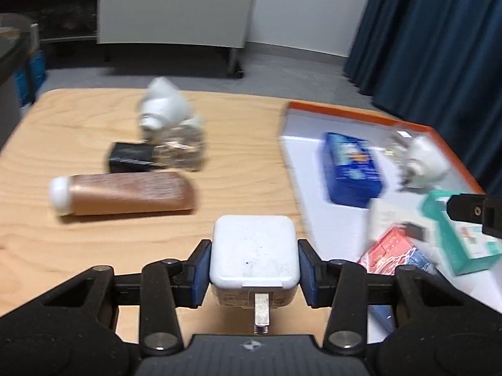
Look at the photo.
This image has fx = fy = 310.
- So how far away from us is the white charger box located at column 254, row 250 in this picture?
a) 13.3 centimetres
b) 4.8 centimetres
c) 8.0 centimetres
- a) 13.3 centimetres
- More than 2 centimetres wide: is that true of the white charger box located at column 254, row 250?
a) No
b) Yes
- b) Yes
